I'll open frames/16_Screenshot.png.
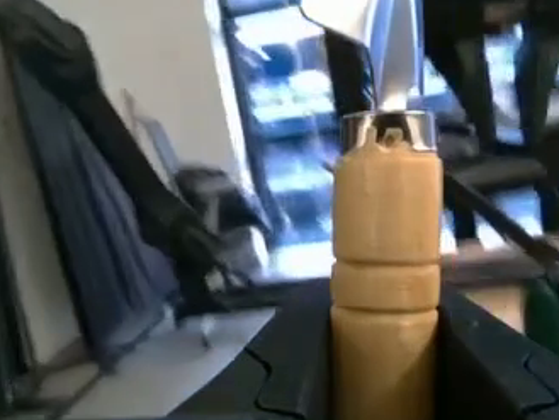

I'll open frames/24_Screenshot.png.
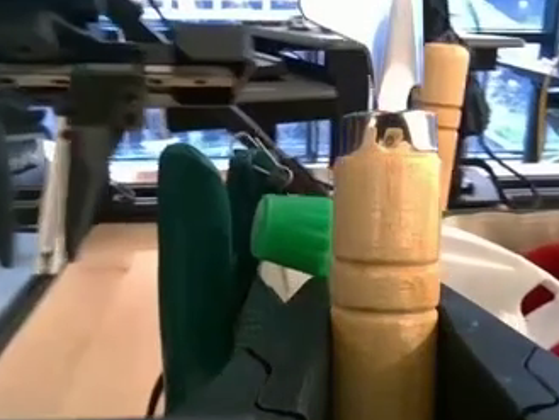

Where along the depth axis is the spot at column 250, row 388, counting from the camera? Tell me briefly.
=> 0.06 meters.
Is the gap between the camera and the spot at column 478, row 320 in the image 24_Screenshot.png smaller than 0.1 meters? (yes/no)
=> yes
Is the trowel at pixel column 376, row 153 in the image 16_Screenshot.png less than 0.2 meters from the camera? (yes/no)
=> yes
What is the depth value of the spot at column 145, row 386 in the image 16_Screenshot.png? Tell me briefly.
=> Close to 2.41 meters.
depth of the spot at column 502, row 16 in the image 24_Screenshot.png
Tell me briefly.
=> 3.42 meters or so.
